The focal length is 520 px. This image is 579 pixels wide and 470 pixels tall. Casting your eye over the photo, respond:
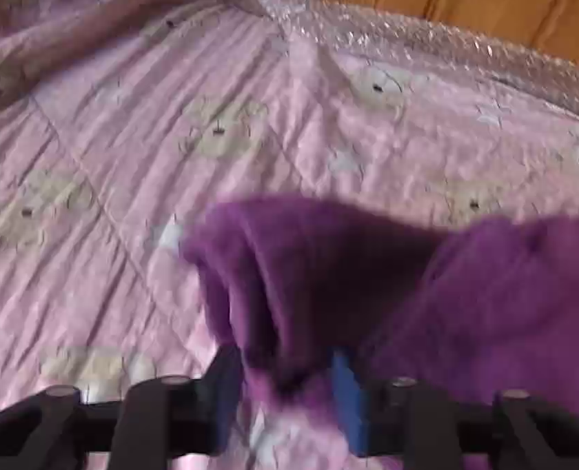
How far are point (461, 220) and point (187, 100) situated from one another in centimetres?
19.8

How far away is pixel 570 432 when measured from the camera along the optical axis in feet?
0.263

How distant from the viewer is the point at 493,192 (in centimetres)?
33.6

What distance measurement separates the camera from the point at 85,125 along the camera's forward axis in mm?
319

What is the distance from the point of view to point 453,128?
364 millimetres

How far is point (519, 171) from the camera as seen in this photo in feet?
1.145

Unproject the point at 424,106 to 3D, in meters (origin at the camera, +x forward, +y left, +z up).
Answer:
(0.372, -0.101, 0.097)

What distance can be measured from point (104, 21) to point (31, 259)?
0.629ft

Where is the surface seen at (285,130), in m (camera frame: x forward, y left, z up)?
(0.338, 0.003, 0.069)

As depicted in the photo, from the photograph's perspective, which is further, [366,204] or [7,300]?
[366,204]

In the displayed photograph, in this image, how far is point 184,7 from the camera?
38.5 centimetres

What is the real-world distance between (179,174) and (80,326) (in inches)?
4.34

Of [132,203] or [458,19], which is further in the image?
[458,19]

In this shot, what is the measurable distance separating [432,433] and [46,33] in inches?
14.14

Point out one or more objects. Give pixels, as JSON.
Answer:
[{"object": "purple garment", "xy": [524, 318]}]

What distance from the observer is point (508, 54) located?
1.191ft

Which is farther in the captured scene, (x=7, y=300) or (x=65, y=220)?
(x=65, y=220)

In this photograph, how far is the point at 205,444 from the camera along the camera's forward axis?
9.3 cm
